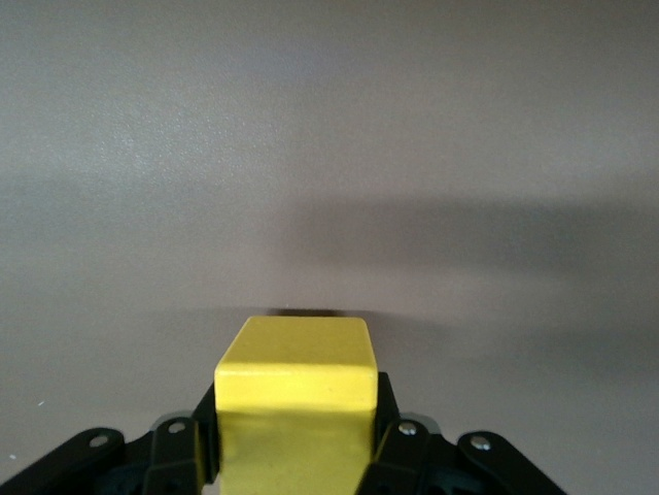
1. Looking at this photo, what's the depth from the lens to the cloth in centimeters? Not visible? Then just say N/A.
N/A
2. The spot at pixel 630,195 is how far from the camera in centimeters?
16.4 cm.
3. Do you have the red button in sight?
No
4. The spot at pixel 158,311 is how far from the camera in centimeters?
Maybe 17.8 cm.
